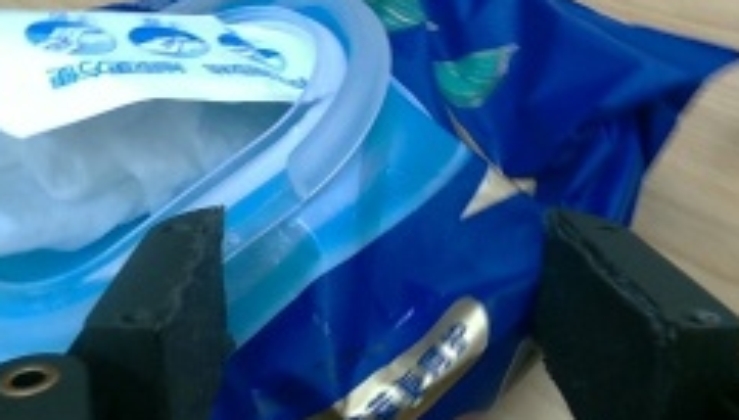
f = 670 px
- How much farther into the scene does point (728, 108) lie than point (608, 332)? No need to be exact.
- From the camera, point (728, 108) is more distant than point (608, 332) by 97 mm.
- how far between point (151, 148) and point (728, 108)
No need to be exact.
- The direct distance between point (151, 148) and point (728, 108) works out to 148 mm.
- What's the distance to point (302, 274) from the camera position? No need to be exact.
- In this image, the depth of point (302, 274) is roughly 92 mm.
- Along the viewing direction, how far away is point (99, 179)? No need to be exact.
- Relative to the camera, point (99, 179) sits at a depth of 96 mm.
